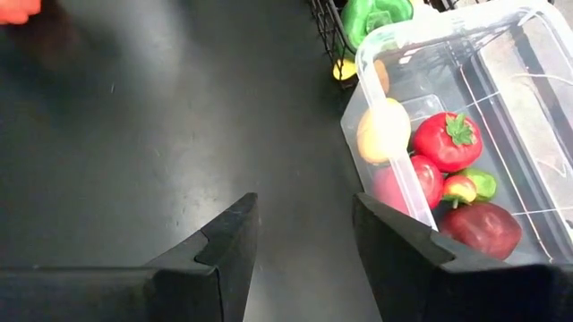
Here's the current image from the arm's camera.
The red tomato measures 7 cm across.
